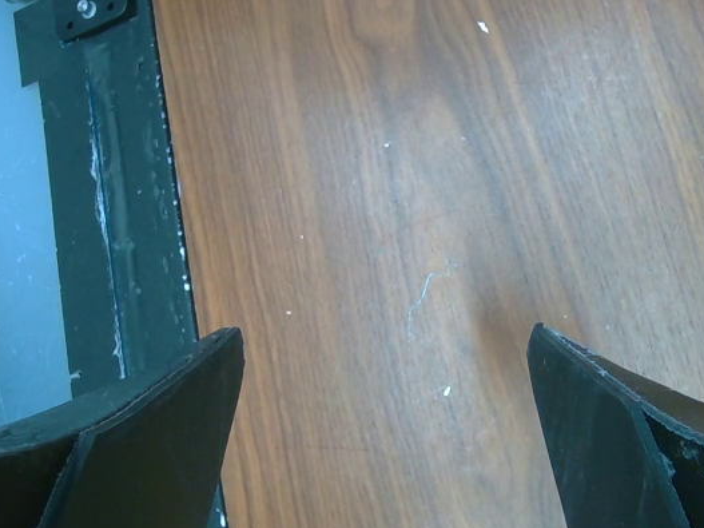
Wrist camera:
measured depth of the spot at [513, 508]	10.9 inches
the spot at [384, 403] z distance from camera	12.2 inches
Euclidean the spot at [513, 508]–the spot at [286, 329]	6.7 inches
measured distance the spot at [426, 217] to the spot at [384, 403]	4.4 inches
